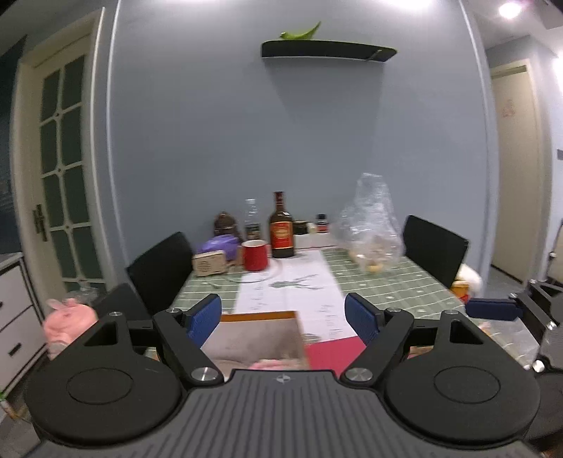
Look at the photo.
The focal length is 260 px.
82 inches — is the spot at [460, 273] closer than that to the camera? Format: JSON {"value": true}
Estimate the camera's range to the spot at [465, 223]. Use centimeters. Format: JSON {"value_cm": 125.3}
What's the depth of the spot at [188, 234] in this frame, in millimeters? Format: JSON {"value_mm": 1152}
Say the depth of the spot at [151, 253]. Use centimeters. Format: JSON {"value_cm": 78.6}
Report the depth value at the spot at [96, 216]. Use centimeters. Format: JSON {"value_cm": 109.1}
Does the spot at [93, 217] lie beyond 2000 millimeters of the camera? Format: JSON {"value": false}
